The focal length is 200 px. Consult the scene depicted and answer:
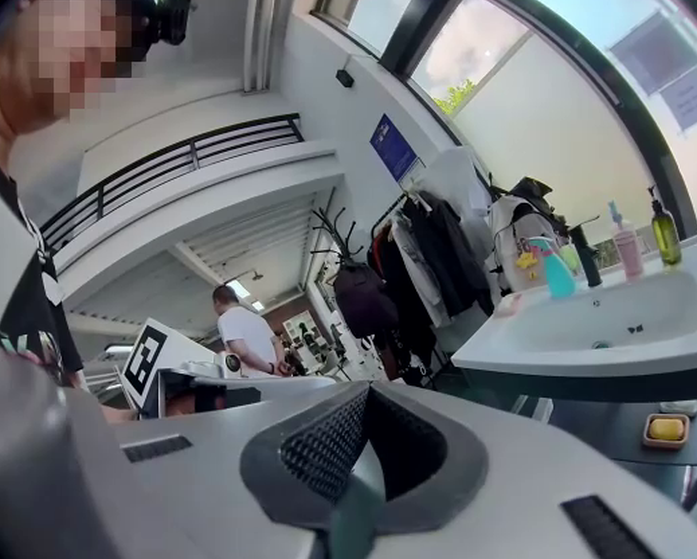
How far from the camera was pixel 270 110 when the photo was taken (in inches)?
96.65

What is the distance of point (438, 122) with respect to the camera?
3.856ft

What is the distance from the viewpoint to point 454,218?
0.97 metres

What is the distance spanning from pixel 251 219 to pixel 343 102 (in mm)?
1794

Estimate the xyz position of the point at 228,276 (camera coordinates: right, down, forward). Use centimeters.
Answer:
(-224.9, -6.9, 360.3)

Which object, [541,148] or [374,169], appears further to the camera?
[374,169]

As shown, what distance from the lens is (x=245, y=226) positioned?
8.633 feet

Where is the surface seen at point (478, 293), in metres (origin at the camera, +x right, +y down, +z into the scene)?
(0.685, 0.073, 0.937)

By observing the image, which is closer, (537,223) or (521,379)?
(521,379)

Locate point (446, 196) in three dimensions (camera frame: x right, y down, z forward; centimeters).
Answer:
(53.0, -46.2, 99.3)

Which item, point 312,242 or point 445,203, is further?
point 312,242

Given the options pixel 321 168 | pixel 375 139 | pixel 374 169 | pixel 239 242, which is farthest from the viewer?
pixel 239 242

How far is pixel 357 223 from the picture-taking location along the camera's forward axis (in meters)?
2.32

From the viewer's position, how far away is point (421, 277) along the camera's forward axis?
111.6cm

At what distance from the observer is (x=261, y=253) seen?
3.52 m

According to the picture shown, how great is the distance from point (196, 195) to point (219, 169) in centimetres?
31.7

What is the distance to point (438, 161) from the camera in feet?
3.17

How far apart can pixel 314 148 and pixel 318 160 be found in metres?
0.14

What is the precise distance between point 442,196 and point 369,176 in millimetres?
947

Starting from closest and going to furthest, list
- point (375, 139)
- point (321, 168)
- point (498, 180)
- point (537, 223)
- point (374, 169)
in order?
1. point (537, 223)
2. point (498, 180)
3. point (375, 139)
4. point (374, 169)
5. point (321, 168)

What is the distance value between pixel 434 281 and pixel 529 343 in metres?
0.68

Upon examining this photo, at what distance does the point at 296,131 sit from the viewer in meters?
2.40

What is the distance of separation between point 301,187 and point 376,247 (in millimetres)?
1208
